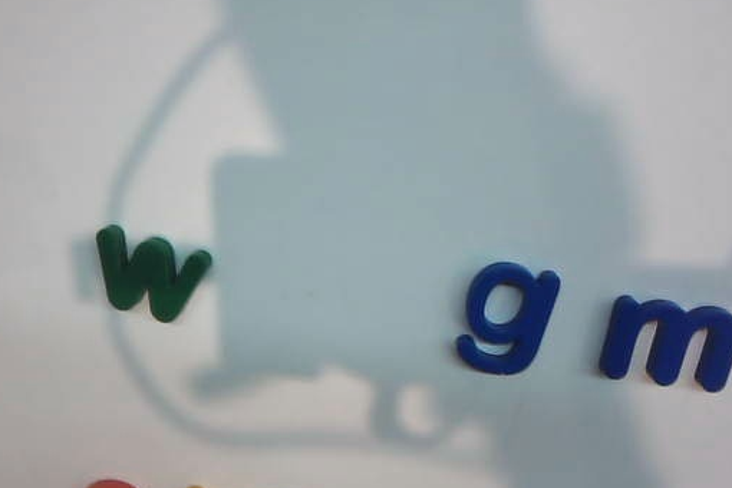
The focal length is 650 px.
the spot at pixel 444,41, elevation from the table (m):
0.000
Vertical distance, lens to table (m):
0.181
